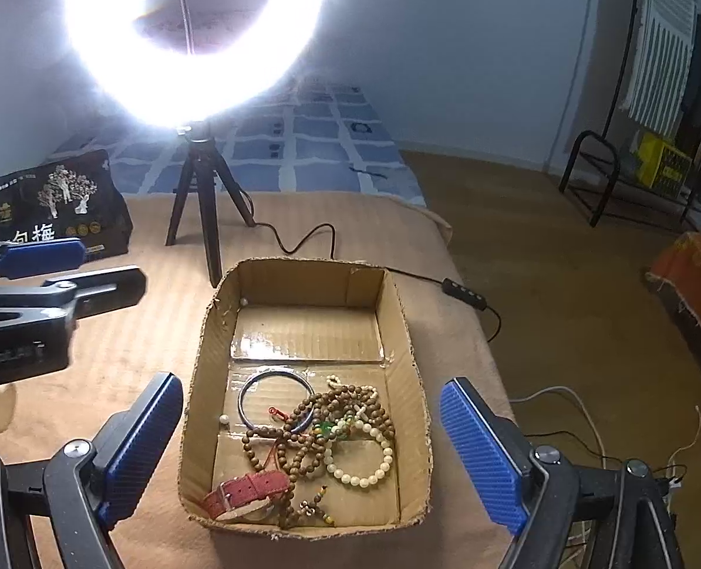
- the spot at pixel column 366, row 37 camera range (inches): 52.9
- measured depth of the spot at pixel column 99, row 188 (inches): 15.3
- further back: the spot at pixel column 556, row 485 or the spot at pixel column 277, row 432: spot at pixel column 277, row 432
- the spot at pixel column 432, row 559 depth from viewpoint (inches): 9.0
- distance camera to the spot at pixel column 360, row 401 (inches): 12.6
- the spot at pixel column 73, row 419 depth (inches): 10.3
